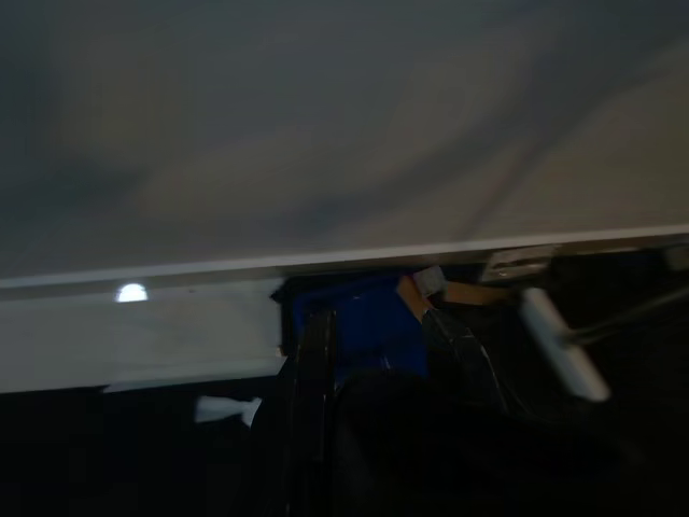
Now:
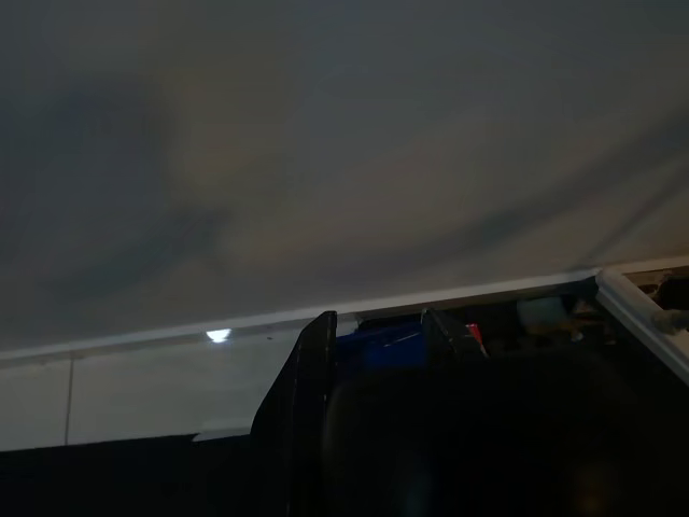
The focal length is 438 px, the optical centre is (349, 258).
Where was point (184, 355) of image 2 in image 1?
[96, 306]
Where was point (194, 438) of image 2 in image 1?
[103, 390]
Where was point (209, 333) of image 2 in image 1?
[120, 282]
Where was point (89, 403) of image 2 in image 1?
out of view
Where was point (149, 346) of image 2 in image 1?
[55, 293]
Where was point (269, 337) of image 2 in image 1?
[190, 290]
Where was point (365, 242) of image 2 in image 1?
[296, 186]
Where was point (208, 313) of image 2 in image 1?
[126, 258]
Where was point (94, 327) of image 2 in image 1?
out of view
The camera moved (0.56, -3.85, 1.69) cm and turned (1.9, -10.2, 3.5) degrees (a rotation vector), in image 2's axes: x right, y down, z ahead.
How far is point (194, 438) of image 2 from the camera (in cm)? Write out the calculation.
Match in image 1: (103, 390)
Lens distortion: small
Without the rotation = (103, 390) rotated by (-1.9, 10.2, -3.5) degrees = (203, 407)
Disparity in y = 407 − 438 = -31 px
Pixels from centre = 407 − 258 = 149 px
Depth = (focal length × move down − pixels from centre × move ahead) / disparity = (438 × (-3.85) − 149 × 1.69) / (-31) = (-1686.3 − 251.81) / (-31) = -1938.11 / (-31) = 62.5 cm
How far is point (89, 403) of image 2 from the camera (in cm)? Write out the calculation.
Match in image 1: out of view, so can't triangulate
Estimated depth ≈ 65.0 cm
